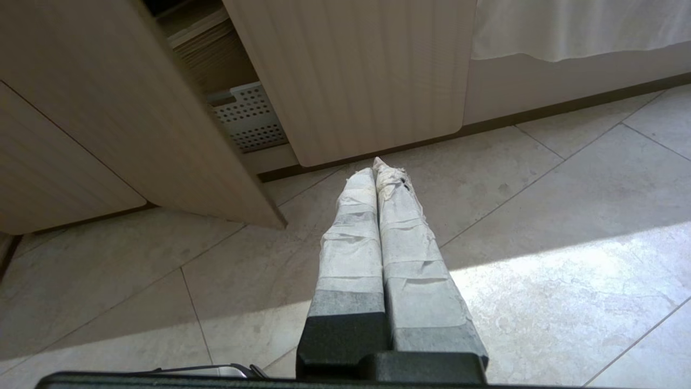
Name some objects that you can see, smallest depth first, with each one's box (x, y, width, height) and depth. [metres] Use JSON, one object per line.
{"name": "white curtain", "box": [472, 0, 219, 62], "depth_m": 0.653}
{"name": "wooden cabinet", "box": [223, 0, 253, 166], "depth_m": 0.693}
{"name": "wooden cabinet", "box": [0, 82, 146, 152], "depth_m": 0.799}
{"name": "white plastic basket", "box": [207, 82, 81, 70], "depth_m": 0.818}

